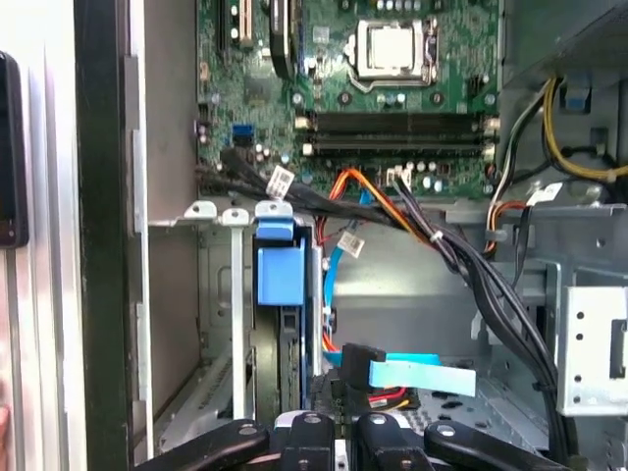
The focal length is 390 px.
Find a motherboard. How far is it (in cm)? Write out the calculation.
Pixel: (380, 87)
Edge pixels: (198, 99), (497, 99)
Span in pixels = 497 - 198 = 299 px
Real span ≈ 24.2 cm
Depth = focal length · real span / span in pixels = 390 · 24.2 / 299 = 31.6 cm
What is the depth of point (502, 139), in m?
0.321
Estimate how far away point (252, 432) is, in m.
0.104
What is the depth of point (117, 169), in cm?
16.2
